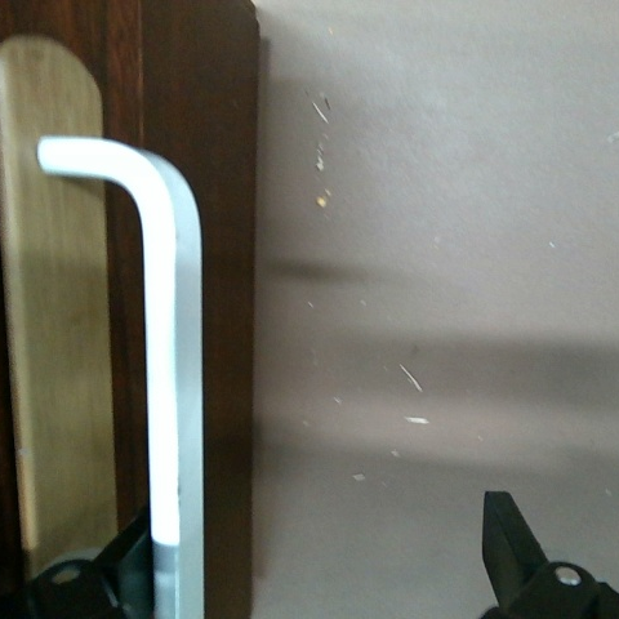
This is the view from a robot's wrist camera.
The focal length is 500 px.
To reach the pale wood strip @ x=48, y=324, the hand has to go left.
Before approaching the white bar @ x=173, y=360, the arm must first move one inch left and two inches up.
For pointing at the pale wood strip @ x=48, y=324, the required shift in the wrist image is up.
